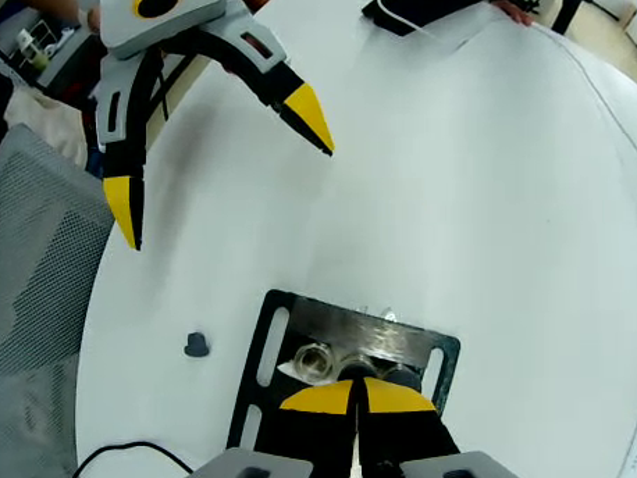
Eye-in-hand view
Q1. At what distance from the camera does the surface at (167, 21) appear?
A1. Estimated at 12.0 cm.

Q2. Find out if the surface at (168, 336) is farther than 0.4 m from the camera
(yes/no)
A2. no

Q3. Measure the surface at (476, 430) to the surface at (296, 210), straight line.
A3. Approximately 21.2 cm.

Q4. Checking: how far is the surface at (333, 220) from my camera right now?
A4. Estimated at 21.5 cm.

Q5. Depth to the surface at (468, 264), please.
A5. It's roughly 19.3 cm from the lens.

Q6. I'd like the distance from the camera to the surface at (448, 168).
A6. I'd estimate 21.8 cm.

